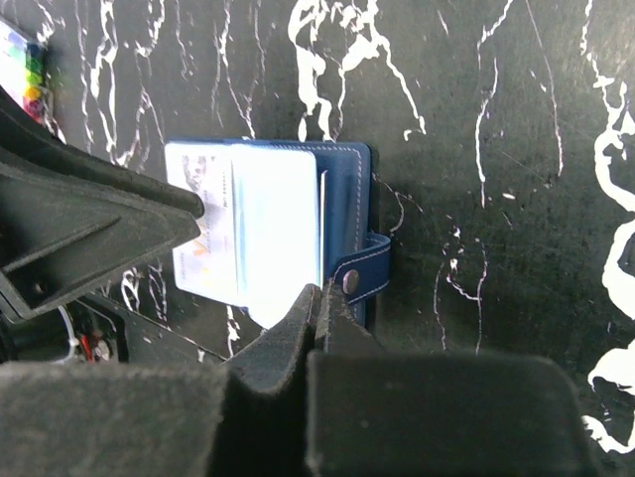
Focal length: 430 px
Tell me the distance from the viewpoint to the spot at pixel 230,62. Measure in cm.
approximately 24.2cm
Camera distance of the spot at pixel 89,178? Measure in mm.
approximately 215mm
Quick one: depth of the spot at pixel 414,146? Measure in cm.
approximately 18.0cm
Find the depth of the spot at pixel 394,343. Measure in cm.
approximately 20.5cm
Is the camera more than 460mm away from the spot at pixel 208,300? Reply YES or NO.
NO
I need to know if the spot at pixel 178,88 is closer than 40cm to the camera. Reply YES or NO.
YES
